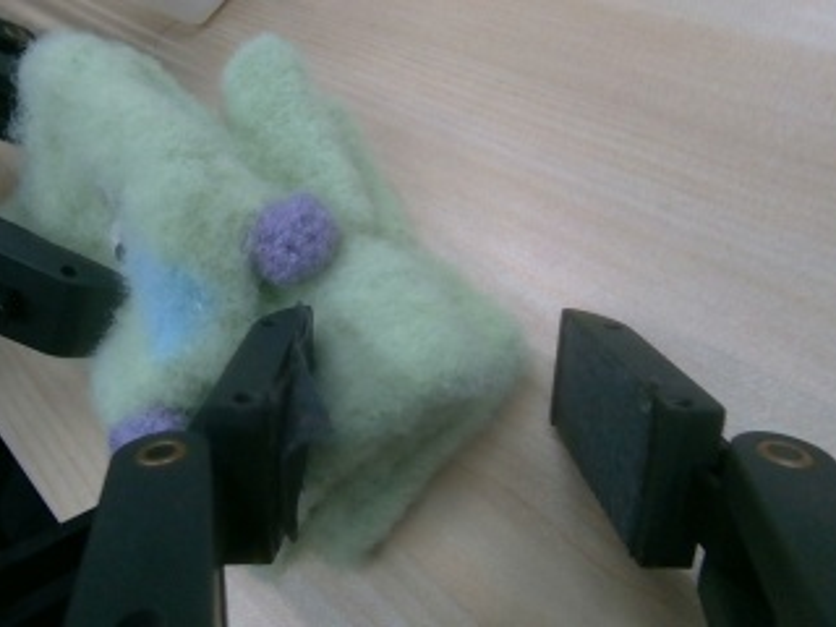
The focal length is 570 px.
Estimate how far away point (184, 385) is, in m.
0.09
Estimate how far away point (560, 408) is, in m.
0.11
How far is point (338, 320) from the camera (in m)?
0.10
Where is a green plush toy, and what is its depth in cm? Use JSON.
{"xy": [236, 210], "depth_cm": 11.6}
